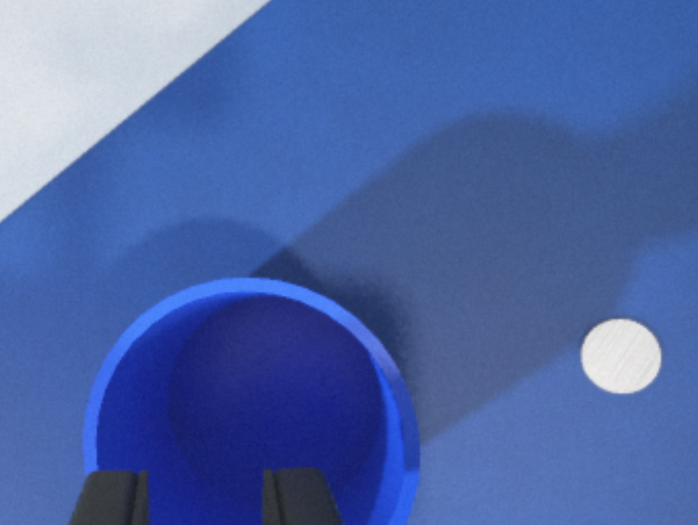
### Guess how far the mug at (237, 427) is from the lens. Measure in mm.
237

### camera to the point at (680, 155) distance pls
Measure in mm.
249

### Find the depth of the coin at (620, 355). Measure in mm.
243

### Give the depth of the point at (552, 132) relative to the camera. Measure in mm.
249

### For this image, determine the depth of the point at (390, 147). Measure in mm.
247

